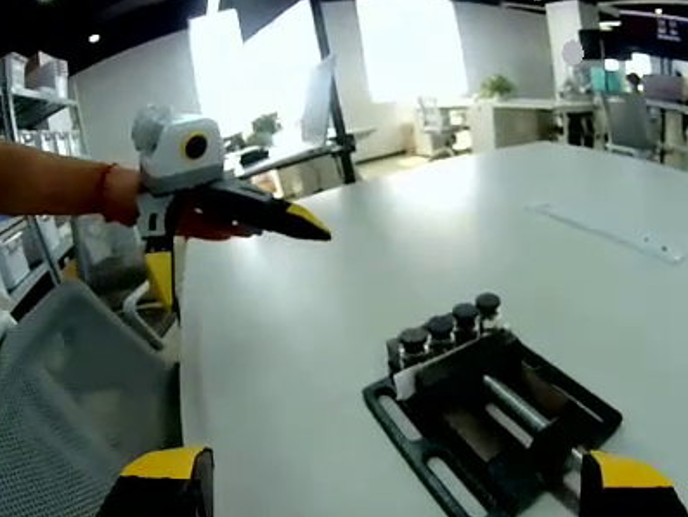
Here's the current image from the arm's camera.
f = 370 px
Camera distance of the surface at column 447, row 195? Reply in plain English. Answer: The distance between the lens and the surface at column 447, row 195 is 704 mm.
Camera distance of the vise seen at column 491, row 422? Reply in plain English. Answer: The distance between the lens and the vise seen at column 491, row 422 is 197 mm.
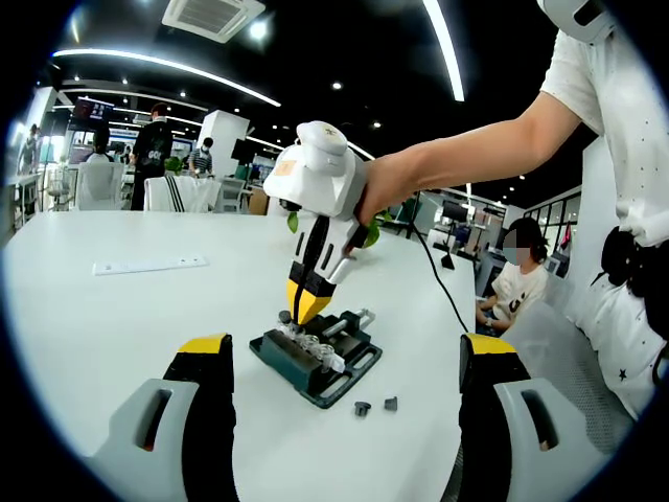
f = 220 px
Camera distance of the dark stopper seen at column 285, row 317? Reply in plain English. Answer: The distance between the lens and the dark stopper seen at column 285, row 317 is 246 mm.
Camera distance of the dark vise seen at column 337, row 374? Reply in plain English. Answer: The distance between the lens and the dark vise seen at column 337, row 374 is 237 mm.
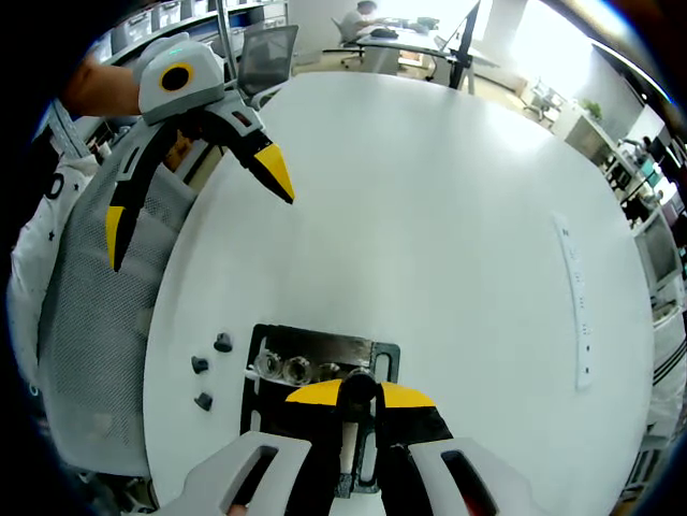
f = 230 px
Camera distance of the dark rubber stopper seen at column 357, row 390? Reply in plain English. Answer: The distance between the lens and the dark rubber stopper seen at column 357, row 390 is 113 mm.
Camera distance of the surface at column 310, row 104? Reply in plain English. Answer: The distance between the lens and the surface at column 310, row 104 is 356 mm.
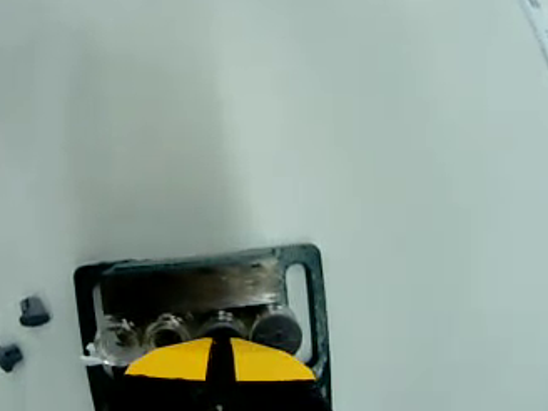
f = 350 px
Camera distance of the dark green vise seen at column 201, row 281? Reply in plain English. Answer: The distance between the lens and the dark green vise seen at column 201, row 281 is 144 mm.
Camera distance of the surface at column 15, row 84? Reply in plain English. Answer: The distance between the lens and the surface at column 15, row 84 is 180 mm.
